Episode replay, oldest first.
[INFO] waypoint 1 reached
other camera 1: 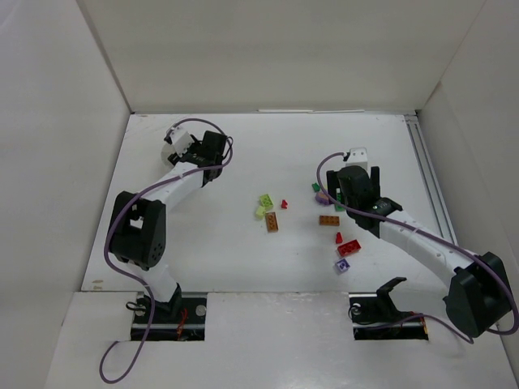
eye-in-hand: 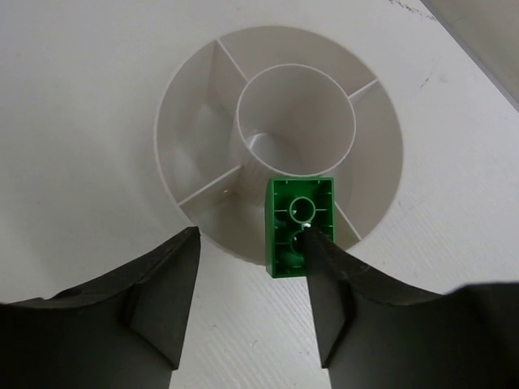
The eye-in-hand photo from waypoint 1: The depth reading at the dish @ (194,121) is 26.4 centimeters.
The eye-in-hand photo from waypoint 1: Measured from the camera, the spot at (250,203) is 25.5 centimeters away.
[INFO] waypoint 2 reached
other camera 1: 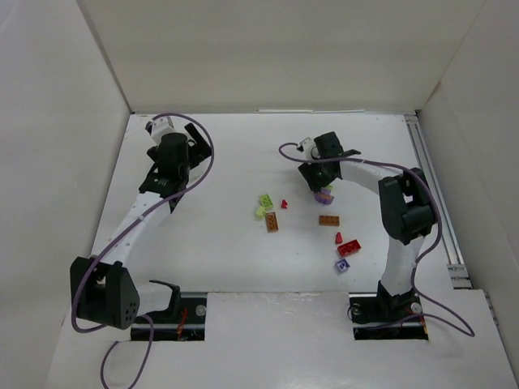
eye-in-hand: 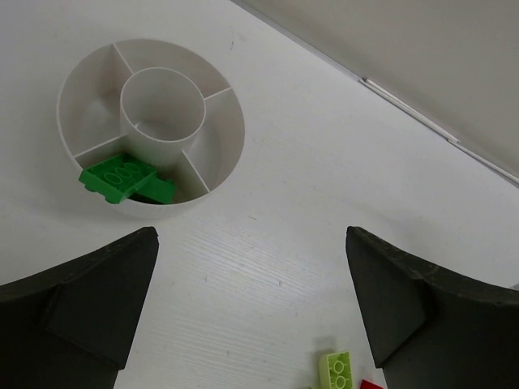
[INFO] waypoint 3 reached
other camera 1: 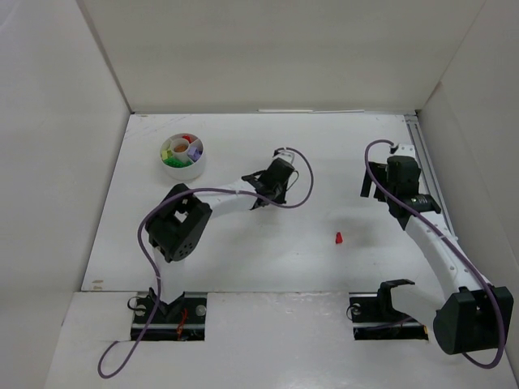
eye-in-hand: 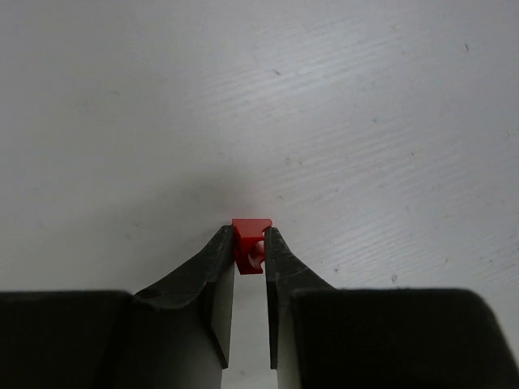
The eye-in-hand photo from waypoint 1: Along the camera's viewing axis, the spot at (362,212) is 20.7 centimeters out.
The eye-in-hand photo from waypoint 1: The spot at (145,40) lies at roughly 28.1 centimeters from the camera.
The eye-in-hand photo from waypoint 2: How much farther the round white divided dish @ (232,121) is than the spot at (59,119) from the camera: 7.8 centimeters.
